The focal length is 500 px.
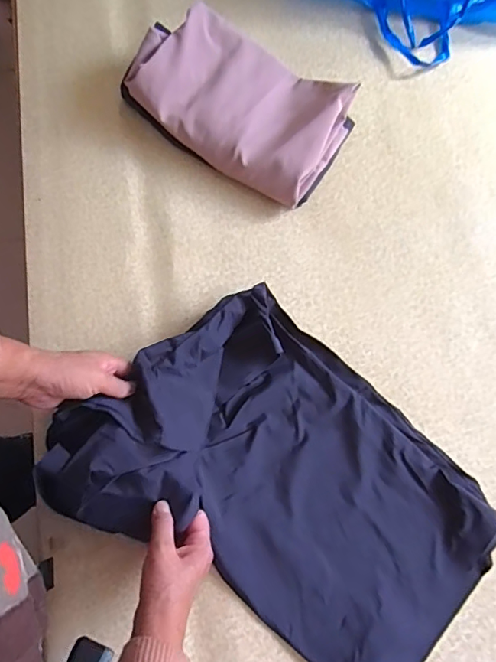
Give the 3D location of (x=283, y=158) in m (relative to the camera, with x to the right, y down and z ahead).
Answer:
(0.043, -0.228, 0.670)

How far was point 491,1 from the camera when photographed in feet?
2.918

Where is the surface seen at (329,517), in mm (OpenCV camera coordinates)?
(93, 221, 593)

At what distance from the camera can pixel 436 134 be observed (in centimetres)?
78.8

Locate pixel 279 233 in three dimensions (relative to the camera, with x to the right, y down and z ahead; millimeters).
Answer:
(40, -135, 703)

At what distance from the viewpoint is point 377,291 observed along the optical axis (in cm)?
69.7

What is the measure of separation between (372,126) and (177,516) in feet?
2.061

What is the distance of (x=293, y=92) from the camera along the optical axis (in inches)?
28.49

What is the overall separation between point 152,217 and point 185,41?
9.47 inches

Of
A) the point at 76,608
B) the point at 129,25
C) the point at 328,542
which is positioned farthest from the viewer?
the point at 129,25

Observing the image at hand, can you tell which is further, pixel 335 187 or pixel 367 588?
pixel 335 187

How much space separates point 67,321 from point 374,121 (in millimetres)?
547

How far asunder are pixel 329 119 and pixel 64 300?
424 mm

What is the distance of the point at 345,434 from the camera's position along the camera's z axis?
0.617 m

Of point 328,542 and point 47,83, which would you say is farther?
point 47,83

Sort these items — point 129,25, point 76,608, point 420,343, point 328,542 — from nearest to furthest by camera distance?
point 76,608, point 328,542, point 420,343, point 129,25

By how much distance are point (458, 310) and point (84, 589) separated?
0.584m

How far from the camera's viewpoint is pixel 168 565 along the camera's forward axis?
0.449 m

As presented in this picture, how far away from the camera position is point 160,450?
1.675ft

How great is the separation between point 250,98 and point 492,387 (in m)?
0.499

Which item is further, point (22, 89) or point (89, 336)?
point (22, 89)

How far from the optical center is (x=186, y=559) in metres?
0.467

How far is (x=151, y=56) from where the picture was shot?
0.663 meters
